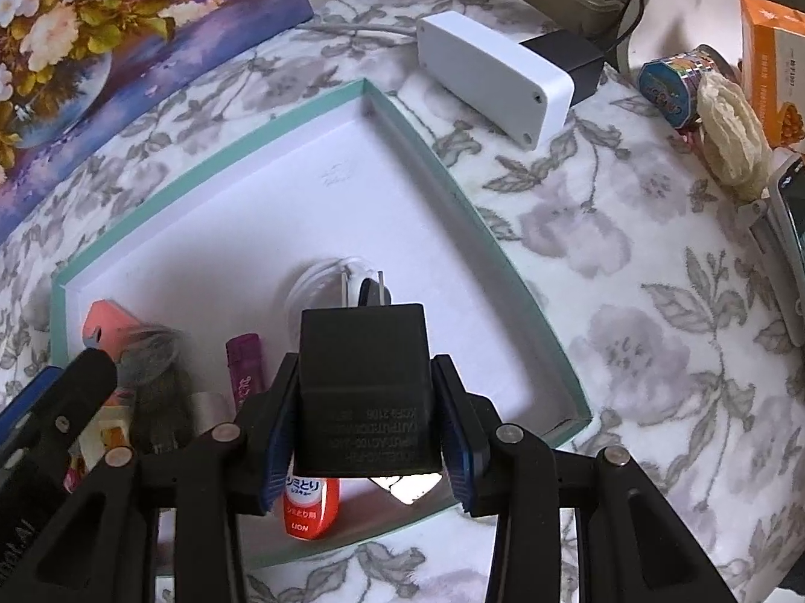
how wide would u say the black plug adapter near x=367, y=421 is
(A) 20 mm (B) 37 mm (C) 11 mm
(B)
So which is further, the black plug adapter near x=367, y=421 or the purple tube?
(A) the purple tube (B) the black plug adapter
(A)
dist the purple tube near x=243, y=351 to the black plug adapter near x=367, y=421?
(A) 12 mm (B) 25 mm (C) 54 mm (D) 114 mm
(D)
